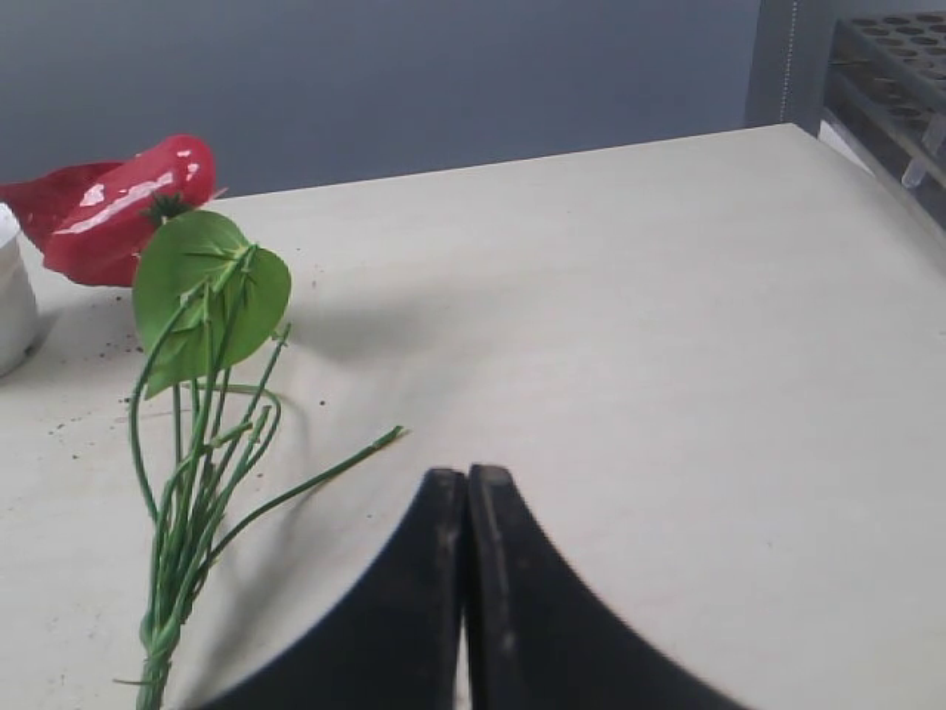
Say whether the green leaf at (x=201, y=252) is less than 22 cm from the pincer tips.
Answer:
no
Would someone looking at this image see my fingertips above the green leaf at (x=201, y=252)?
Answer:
no
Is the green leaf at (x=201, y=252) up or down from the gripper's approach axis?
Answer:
down
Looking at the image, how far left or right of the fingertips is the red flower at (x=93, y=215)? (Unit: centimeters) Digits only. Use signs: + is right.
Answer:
-20.1
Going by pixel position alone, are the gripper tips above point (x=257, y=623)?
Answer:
yes
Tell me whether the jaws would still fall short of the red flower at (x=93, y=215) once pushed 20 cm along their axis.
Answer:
yes
